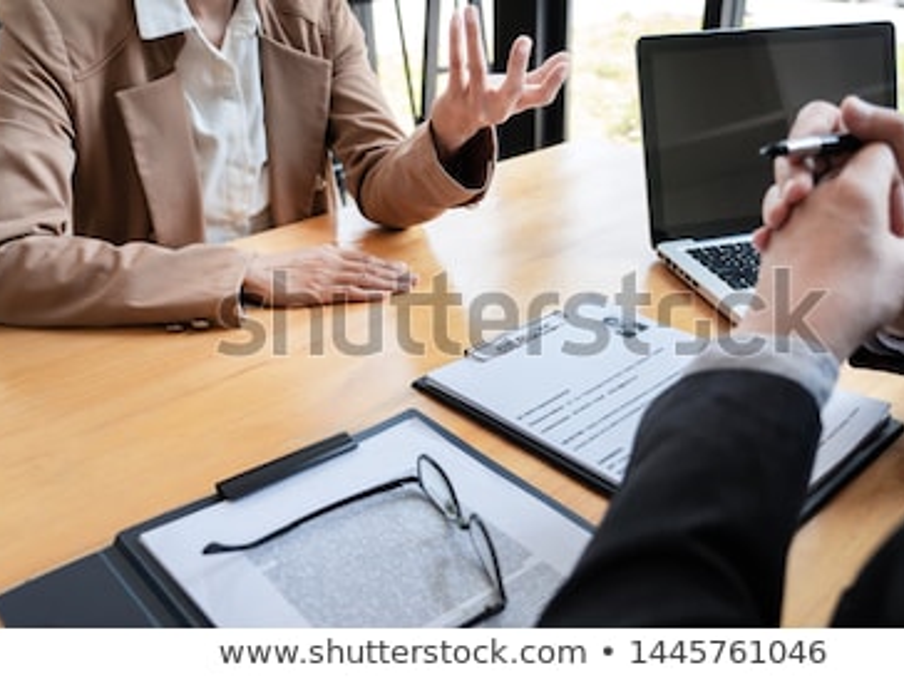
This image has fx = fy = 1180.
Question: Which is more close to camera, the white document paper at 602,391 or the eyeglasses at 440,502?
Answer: eyeglasses

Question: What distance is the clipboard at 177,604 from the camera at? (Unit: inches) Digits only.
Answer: 22.6

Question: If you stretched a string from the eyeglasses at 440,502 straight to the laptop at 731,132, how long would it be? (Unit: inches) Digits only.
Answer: 18.5

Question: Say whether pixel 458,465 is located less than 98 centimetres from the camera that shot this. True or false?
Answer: true

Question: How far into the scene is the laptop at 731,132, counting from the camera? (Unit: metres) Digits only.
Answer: 0.970

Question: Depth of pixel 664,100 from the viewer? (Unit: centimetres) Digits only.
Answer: 95.2

